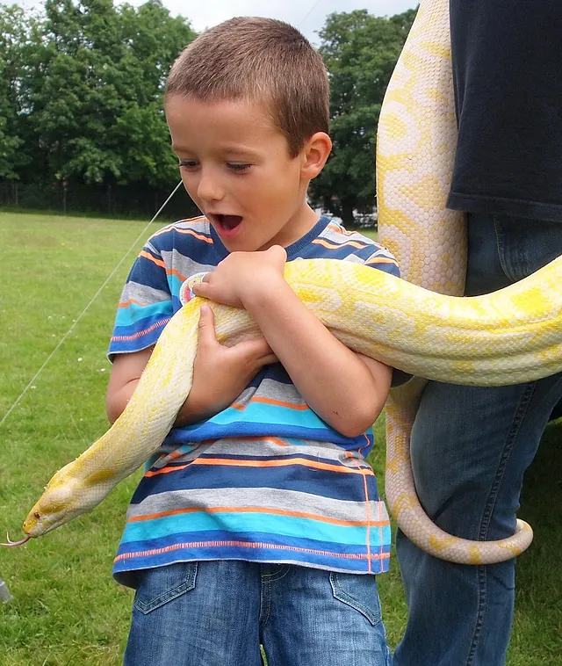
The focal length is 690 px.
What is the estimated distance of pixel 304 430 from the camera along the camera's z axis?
184 centimetres

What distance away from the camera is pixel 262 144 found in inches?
73.2

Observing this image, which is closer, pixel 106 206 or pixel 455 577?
pixel 455 577

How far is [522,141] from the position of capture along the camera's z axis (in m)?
2.05

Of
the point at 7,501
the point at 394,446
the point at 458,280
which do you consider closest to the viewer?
the point at 458,280

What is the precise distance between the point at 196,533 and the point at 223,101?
1.12 meters

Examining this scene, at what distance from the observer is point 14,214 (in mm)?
32469

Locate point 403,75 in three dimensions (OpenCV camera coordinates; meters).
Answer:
(0.51, -1.07, 2.87)

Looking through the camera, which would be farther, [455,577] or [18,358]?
[18,358]

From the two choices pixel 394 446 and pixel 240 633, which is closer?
pixel 240 633

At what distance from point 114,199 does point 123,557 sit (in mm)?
42712

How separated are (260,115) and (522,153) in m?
0.80

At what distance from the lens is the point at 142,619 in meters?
1.78

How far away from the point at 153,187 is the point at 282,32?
43351 mm

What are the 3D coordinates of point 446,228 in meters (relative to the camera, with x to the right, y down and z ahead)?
(0.63, -0.40, 2.62)

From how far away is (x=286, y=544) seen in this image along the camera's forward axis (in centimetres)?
173

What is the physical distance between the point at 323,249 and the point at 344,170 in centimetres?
3837

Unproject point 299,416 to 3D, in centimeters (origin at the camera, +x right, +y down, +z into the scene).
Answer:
(5, 23, 186)

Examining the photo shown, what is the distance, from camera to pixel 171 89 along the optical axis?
190 centimetres

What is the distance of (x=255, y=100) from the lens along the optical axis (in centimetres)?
185

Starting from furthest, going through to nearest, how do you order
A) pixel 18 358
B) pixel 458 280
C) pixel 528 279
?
pixel 18 358 > pixel 458 280 > pixel 528 279

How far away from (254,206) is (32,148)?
151 feet

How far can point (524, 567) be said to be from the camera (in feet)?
13.6
